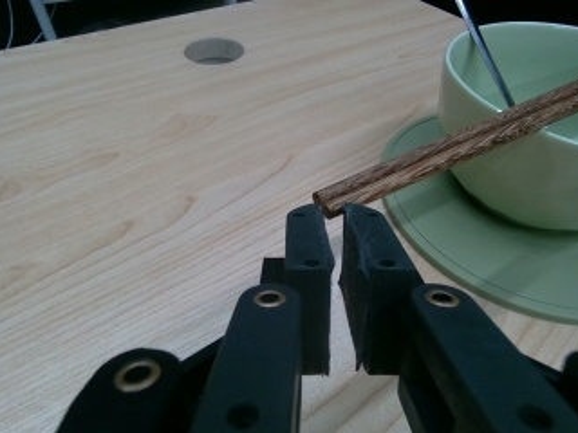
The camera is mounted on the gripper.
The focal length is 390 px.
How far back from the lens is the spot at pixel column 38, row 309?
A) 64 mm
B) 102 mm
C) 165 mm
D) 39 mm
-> C
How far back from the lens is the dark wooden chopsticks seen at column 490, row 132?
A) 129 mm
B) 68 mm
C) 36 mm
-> A
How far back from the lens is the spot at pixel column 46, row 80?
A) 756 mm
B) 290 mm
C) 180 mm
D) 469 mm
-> B
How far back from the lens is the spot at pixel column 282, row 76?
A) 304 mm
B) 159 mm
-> A
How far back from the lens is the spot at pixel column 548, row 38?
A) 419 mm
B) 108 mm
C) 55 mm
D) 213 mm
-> D
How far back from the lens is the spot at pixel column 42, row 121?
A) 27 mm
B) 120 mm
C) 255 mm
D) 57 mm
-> C
